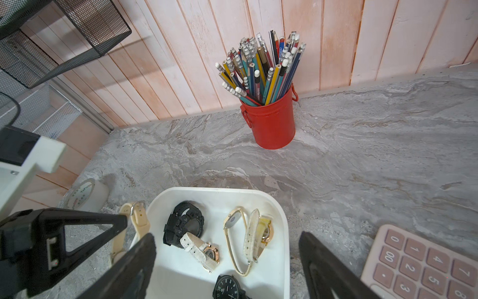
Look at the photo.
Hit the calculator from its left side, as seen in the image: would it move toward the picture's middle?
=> No
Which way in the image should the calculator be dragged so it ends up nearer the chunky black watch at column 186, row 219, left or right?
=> Left
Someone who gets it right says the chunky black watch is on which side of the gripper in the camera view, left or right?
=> Left
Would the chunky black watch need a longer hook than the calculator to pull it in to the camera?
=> Yes
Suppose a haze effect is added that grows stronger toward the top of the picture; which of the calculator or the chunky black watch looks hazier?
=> The chunky black watch
